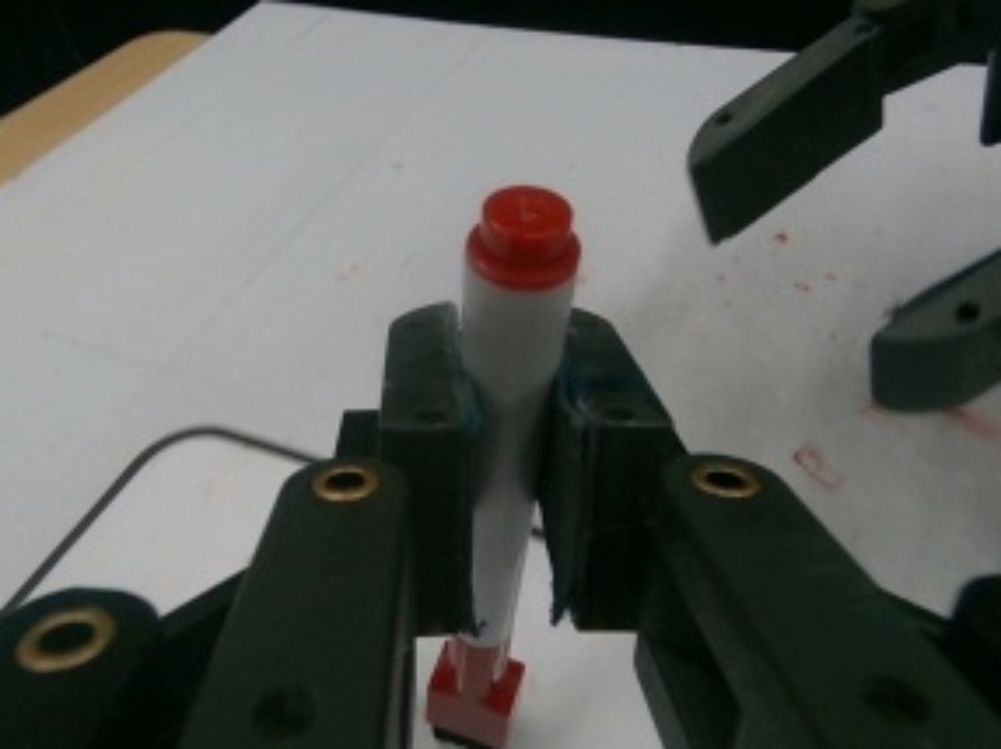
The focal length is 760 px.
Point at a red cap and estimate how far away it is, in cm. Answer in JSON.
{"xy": [523, 243], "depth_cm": 8.0}
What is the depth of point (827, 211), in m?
0.268
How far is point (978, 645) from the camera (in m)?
0.059
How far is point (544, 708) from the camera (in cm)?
15.7
